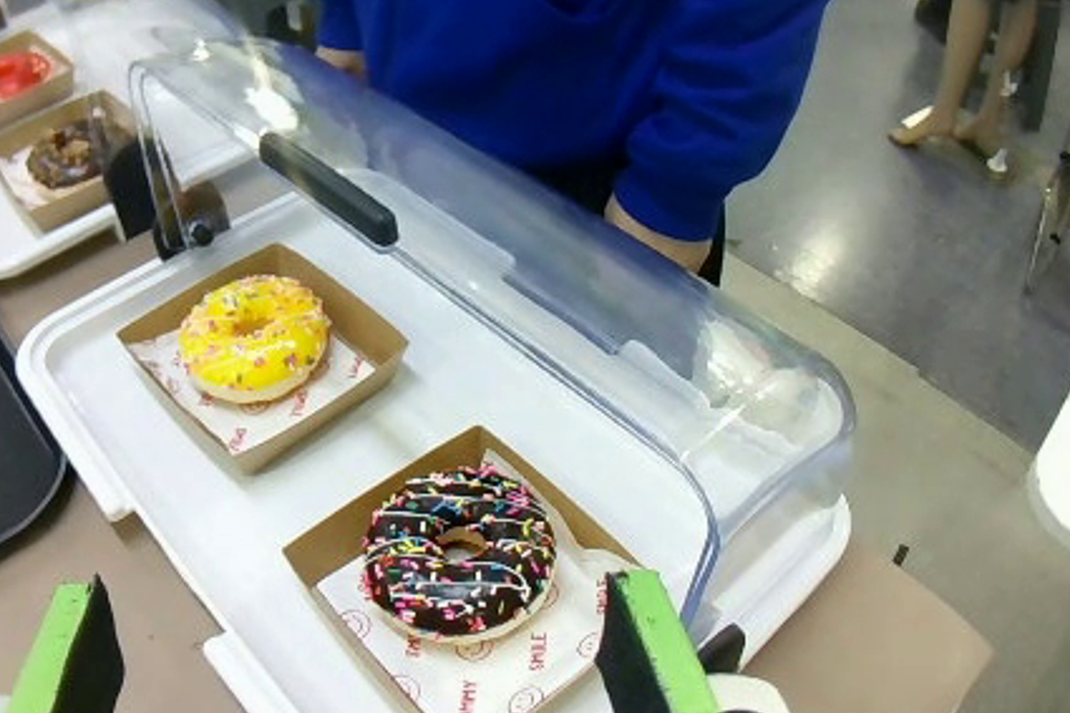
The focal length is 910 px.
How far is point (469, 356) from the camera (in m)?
0.57
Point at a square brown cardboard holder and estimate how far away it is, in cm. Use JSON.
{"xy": [368, 333], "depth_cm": 56.1}
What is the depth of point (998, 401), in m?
1.55
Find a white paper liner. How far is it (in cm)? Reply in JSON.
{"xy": [474, 691], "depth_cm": 40.4}
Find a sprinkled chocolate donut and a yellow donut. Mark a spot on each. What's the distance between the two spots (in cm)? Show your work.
Sprinkled chocolate donut: at (434, 593), depth ≈ 41.2 cm
Yellow donut: at (255, 333), depth ≈ 55.3 cm
Offset in the image plane ≈ 15.9 cm
Depth offset = 55.3 - 41.2 = 14.1 cm
Total distance = √(offset in the image plane² + depth offset²) = √(15.9² + 14.1²) = 21.3 cm
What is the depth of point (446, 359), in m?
0.57
